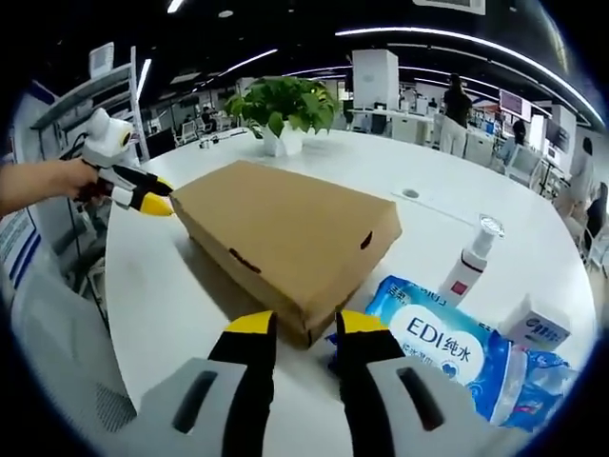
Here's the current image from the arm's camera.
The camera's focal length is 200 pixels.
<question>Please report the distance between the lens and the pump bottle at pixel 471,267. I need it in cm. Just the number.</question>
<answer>12.9</answer>
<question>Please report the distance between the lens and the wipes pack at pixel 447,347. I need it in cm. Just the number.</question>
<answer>11.5</answer>
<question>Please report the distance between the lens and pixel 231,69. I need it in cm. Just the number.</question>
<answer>453.5</answer>
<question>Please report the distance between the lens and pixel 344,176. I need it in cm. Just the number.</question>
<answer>48.9</answer>
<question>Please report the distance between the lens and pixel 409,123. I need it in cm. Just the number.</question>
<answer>234.7</answer>
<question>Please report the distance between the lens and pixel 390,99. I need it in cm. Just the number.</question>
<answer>401.2</answer>
